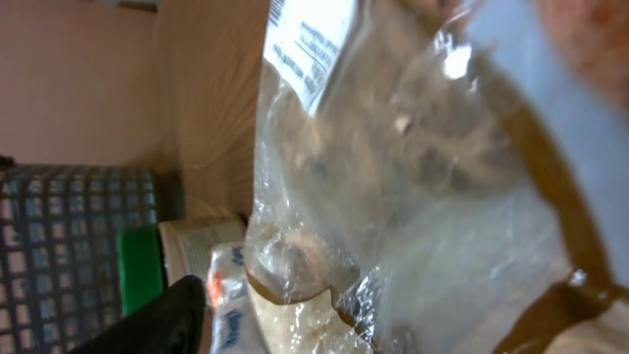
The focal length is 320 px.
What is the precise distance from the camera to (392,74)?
3.93 inches

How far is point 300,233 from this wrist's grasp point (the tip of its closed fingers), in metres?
0.061

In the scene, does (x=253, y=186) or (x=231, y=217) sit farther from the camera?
(x=231, y=217)

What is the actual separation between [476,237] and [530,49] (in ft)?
0.146

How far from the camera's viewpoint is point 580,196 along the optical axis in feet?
0.199

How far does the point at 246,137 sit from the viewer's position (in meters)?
0.218

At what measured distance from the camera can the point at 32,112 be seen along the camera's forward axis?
0.711 m

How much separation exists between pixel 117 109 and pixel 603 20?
926 mm

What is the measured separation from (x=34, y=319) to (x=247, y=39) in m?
0.488

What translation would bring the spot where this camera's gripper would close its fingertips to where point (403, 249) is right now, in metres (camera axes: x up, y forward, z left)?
(0.011, 0.007, -0.030)

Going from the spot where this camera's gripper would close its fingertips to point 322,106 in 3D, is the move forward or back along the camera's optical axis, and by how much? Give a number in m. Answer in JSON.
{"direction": "forward", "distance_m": 0.040}

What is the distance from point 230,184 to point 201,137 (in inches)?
3.96

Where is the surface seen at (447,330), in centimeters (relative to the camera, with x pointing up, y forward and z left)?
(-3.5, 7.2, -3.1)

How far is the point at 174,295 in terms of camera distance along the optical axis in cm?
7.7

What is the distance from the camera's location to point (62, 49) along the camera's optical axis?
732mm

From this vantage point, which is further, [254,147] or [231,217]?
[231,217]

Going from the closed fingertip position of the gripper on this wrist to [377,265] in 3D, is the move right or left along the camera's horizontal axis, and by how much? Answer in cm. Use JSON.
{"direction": "right", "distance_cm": 2.4}

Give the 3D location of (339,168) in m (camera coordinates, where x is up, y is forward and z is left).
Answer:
(0.003, 0.128, -0.011)

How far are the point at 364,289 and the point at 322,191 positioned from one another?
0.143 feet

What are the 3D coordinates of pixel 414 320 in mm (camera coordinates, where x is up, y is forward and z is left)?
(-45, 99, -32)

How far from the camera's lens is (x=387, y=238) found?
108 millimetres

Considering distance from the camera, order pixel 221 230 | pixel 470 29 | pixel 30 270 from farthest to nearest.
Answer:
pixel 30 270
pixel 221 230
pixel 470 29

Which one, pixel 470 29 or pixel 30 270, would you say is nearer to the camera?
pixel 470 29

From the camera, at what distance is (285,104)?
16.1cm

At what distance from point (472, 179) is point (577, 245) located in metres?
0.025

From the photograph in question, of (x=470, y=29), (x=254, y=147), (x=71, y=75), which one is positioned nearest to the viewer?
(x=470, y=29)

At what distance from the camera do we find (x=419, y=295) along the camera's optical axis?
0.317 ft
